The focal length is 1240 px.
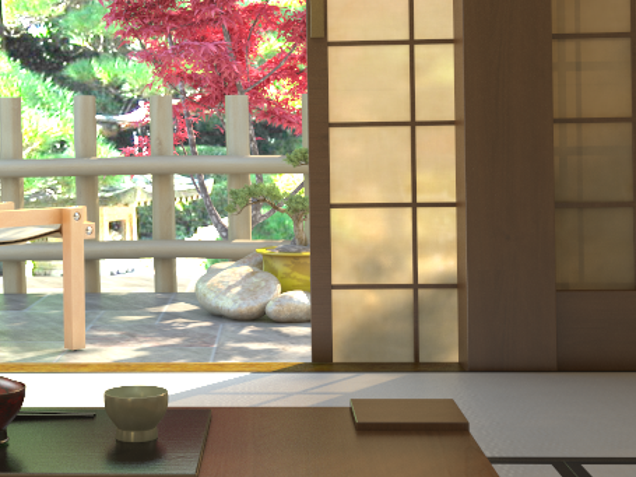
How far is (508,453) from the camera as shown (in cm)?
275

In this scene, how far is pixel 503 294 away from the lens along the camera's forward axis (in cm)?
369

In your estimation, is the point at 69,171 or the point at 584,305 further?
the point at 69,171

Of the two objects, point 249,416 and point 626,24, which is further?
point 626,24

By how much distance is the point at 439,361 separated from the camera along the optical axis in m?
3.91

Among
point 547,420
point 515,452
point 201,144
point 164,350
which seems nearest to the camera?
point 515,452

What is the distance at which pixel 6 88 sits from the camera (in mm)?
9602

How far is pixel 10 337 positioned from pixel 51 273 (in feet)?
16.2

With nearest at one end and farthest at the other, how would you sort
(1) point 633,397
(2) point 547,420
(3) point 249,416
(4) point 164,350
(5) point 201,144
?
(3) point 249,416, (2) point 547,420, (1) point 633,397, (4) point 164,350, (5) point 201,144

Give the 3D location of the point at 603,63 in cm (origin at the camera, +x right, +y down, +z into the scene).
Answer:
(84, -52, 374)

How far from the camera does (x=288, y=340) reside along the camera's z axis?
193 inches

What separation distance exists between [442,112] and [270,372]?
0.95 m

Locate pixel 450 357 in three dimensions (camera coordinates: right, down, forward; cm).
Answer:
(40, 36, 391)

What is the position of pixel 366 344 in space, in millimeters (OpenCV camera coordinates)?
(146, 325, 3898)

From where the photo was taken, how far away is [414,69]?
3.83 meters

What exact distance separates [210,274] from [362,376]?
7.33 feet

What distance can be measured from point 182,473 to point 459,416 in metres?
0.40

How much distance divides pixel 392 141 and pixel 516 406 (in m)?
0.98

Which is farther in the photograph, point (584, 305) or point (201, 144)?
point (201, 144)

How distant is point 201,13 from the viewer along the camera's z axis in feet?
21.6

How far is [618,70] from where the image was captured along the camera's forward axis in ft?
12.3

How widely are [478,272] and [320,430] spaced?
225 centimetres

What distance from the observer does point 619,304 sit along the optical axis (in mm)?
3755
